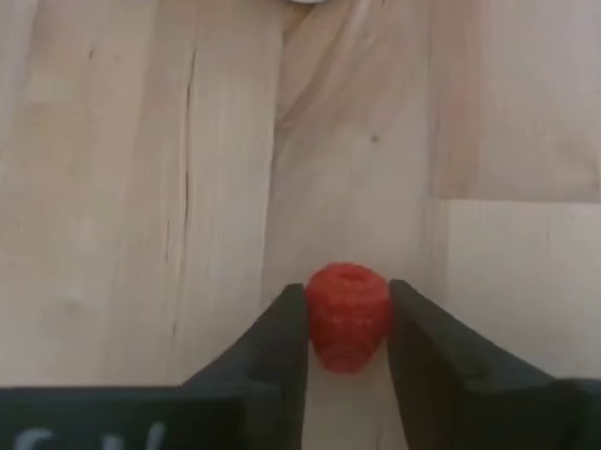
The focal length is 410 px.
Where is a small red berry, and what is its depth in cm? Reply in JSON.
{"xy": [348, 311], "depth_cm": 9.3}
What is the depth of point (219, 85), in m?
0.126
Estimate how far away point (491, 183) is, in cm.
11.1
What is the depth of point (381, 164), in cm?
11.5
